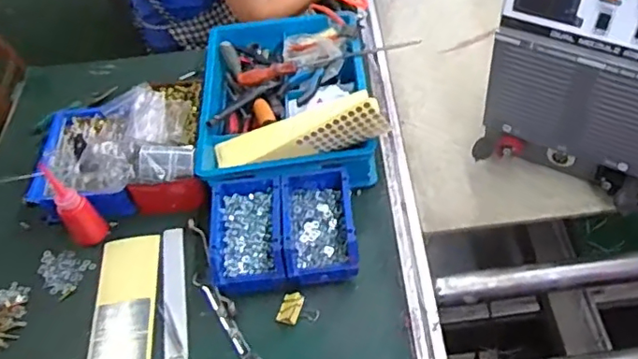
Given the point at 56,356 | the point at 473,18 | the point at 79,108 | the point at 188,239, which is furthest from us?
the point at 473,18

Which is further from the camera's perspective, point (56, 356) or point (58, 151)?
point (58, 151)

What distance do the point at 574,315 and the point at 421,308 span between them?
41.3cm

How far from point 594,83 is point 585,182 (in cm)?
20.9

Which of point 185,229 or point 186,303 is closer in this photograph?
point 186,303

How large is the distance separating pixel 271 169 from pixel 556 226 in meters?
0.59

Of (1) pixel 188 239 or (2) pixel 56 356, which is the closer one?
(2) pixel 56 356

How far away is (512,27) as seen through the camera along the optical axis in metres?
0.76

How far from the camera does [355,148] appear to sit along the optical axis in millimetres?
874

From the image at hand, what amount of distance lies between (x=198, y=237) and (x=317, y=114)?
283mm

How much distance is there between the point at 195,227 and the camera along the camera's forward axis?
89.5 centimetres

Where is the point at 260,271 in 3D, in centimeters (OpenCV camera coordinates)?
(-8.3, 13.3, 81.7)

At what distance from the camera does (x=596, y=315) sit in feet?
3.34

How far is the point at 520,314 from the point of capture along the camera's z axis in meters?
1.07

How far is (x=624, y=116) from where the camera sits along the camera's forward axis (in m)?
0.75

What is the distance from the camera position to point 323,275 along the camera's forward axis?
2.613 feet

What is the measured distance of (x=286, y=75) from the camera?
1.01 m

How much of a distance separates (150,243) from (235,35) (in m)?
0.44

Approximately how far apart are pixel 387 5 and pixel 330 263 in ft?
2.28

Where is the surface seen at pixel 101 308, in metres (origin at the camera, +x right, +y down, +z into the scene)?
(-0.308, 0.185, 0.824)

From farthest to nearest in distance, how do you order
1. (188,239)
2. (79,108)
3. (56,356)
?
(79,108) > (188,239) > (56,356)

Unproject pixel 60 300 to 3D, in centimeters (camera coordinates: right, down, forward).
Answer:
(-37.4, 17.7, 84.6)

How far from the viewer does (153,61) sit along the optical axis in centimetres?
119.9
